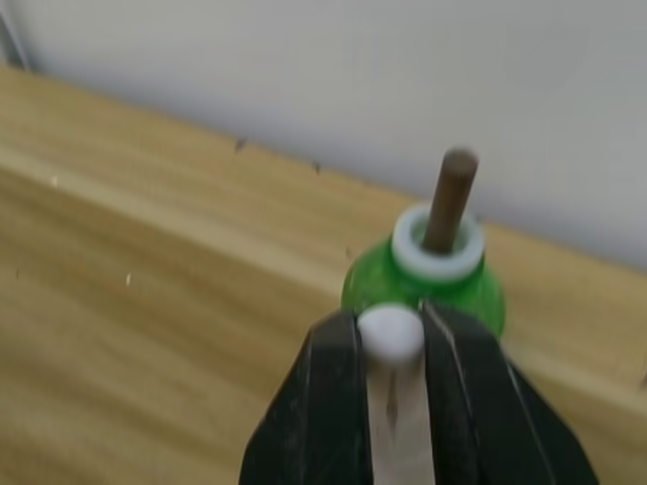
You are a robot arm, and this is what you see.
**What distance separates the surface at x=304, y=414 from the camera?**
6.3cm or so.

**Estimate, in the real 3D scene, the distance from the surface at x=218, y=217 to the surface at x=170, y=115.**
My estimate is 7.8cm.

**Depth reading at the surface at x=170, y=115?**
24.3cm.

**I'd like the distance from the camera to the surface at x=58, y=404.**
Maybe 14.5cm.

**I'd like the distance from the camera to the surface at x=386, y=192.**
It's 19.8cm away.

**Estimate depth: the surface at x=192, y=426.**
Somewhere near 14.1cm.

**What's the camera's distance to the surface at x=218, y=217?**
I'd say 19.0cm.

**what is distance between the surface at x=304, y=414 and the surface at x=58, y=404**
Around 11.0cm, point to point.

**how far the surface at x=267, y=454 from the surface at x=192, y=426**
It comes to 8.7cm.

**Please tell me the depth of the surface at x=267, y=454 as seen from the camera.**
6.2cm from the camera.

